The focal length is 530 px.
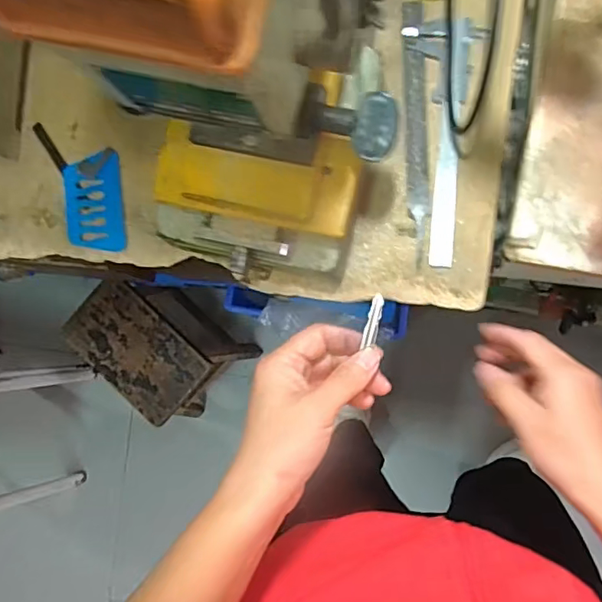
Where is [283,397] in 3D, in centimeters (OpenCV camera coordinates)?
(-0.9, 5.5, 29.4)

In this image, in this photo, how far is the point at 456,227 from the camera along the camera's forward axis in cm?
48.0

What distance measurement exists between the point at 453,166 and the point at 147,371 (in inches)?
29.46

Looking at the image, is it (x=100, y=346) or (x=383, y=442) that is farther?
(x=383, y=442)

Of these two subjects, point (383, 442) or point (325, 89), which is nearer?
point (325, 89)

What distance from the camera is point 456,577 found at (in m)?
0.269

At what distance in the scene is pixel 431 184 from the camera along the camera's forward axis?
490 millimetres

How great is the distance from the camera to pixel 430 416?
117.3cm

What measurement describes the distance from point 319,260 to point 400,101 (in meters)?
0.177

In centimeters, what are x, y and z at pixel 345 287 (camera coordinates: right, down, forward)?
(4.4, -1.2, 50.3)

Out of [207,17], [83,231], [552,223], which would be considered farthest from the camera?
[83,231]

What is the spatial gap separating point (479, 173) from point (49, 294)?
4.647 feet

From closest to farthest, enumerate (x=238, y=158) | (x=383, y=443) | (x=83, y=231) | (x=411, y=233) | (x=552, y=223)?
(x=552, y=223) → (x=238, y=158) → (x=411, y=233) → (x=83, y=231) → (x=383, y=443)

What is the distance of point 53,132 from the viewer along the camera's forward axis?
0.572 m

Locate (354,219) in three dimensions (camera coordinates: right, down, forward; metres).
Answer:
(0.053, -0.077, 0.508)

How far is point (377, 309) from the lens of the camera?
307mm

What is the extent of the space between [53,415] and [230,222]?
1131 mm

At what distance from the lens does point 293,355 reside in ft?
1.003

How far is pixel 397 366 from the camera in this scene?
1.228 meters

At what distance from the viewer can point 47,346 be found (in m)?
1.610

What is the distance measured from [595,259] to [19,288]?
1540 millimetres

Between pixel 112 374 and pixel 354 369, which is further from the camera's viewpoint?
pixel 112 374

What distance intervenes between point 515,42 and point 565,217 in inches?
9.26
